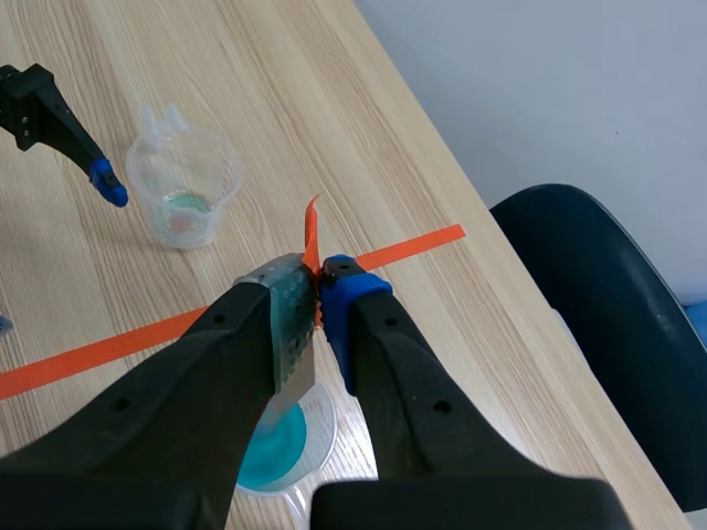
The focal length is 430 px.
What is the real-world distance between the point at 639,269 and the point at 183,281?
1.788 ft

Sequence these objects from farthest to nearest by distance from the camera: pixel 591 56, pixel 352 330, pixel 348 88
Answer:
pixel 591 56, pixel 348 88, pixel 352 330

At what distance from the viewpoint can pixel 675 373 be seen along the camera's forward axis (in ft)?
1.73

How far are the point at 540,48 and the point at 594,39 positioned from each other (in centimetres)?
10.5

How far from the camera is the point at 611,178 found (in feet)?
3.98

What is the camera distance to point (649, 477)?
0.50 meters

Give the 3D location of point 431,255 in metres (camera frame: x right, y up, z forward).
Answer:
(0.087, 0.009, 0.530)

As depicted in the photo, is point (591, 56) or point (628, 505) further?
point (591, 56)

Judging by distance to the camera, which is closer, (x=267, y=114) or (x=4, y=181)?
(x=4, y=181)

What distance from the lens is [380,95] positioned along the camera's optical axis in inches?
24.84

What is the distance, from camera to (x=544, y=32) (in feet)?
2.92

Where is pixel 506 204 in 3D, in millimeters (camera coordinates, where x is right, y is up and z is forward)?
(211, 84, 624)

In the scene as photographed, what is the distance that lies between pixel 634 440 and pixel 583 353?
115 mm

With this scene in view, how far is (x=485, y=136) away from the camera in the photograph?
1.14m

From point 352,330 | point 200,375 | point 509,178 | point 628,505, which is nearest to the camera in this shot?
point 200,375

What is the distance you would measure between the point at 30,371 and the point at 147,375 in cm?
35.1

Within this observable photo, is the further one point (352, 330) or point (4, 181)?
point (4, 181)

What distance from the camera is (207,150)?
424 mm

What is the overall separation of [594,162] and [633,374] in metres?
0.80

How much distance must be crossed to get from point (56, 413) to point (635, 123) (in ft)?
4.09

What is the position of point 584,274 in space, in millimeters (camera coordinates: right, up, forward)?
(297, -15, 567)

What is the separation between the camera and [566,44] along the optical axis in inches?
35.60

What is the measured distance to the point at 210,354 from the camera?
0.08m
